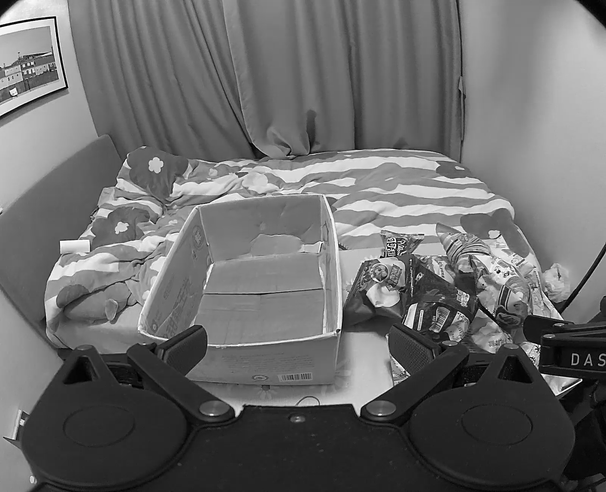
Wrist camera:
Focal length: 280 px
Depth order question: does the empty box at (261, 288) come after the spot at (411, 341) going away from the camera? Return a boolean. true
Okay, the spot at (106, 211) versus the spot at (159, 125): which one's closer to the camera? the spot at (106, 211)
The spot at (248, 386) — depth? approximately 370 mm
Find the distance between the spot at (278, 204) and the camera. approximately 519 mm
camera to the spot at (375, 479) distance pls approximately 39 mm
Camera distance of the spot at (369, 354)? approximately 390 mm
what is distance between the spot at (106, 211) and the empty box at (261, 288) approximately 1024 mm
